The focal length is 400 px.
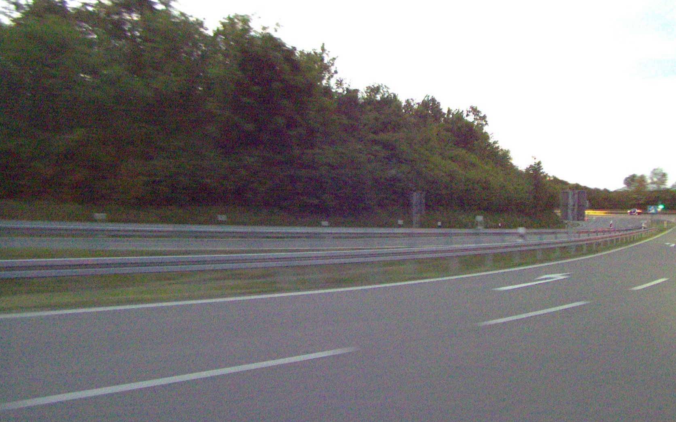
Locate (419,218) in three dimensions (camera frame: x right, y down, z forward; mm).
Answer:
(6176, 554, 29813)

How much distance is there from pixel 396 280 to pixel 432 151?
1441 inches

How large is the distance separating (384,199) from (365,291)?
23.1 meters

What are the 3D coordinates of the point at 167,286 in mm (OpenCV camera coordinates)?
(-3965, 1699, 9500)

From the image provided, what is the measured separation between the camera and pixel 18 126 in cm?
2159

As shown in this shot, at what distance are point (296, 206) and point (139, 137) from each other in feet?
31.9

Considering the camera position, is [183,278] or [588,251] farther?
[588,251]

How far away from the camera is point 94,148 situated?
67.9 feet

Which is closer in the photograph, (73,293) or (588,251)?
(73,293)

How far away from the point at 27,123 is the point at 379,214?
2200 centimetres

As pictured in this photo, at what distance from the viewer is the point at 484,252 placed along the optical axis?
540 inches

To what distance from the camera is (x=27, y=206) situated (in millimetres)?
20063

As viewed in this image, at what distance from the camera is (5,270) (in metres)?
7.22

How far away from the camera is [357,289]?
890 centimetres

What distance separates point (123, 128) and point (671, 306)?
958 inches

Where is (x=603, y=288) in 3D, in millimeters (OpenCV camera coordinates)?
(6442, 1789, 9299)

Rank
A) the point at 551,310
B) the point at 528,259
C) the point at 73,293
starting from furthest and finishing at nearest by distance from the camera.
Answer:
the point at 528,259, the point at 73,293, the point at 551,310

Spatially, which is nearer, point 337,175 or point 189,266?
point 189,266

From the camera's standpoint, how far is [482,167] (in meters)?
52.1

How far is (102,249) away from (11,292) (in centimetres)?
255

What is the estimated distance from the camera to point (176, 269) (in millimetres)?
8383

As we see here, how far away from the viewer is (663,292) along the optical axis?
8.77 metres

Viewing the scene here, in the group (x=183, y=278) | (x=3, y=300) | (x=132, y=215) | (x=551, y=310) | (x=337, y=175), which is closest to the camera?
(x=551, y=310)
